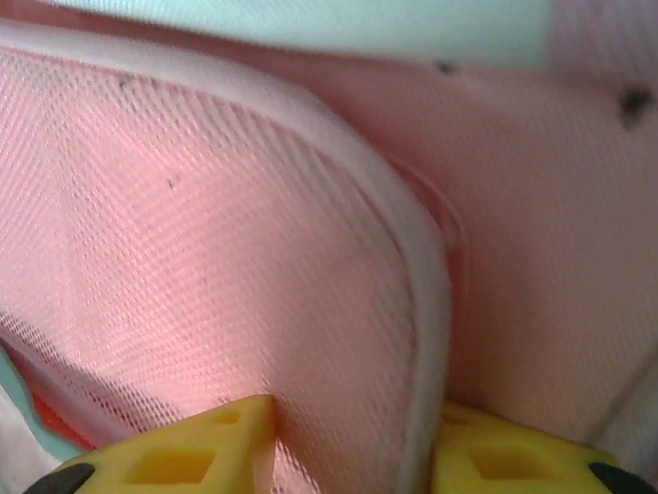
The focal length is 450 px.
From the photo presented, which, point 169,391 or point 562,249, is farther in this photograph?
point 169,391

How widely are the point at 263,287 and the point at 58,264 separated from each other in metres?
0.062

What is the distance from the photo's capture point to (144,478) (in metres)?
0.065

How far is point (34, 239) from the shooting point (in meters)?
0.113

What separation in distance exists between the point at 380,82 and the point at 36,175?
0.269ft

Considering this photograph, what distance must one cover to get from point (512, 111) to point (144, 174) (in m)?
0.068

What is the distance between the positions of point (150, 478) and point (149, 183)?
0.173 ft

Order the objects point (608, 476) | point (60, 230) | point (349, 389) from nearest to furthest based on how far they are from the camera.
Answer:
point (608, 476)
point (349, 389)
point (60, 230)

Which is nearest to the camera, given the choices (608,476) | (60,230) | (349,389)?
(608,476)

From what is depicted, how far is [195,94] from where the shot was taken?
0.078 metres

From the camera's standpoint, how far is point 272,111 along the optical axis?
0.073m

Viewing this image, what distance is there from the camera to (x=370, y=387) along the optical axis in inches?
3.08

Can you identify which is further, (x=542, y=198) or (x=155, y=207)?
(x=155, y=207)

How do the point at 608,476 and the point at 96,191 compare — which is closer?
the point at 608,476

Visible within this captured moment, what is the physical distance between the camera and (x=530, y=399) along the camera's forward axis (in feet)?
0.250

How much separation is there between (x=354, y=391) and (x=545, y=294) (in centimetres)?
3.6

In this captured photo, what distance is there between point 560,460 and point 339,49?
7.2cm

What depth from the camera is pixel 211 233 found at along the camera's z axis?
86mm

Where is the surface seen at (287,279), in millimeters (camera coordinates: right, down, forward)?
(-7, 6, 81)

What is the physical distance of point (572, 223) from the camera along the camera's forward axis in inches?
2.63

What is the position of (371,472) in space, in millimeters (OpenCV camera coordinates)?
(8, 42, 82)

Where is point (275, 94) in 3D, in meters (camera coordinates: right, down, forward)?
(-0.009, -0.025, 0.074)

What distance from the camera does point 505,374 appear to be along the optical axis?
77mm
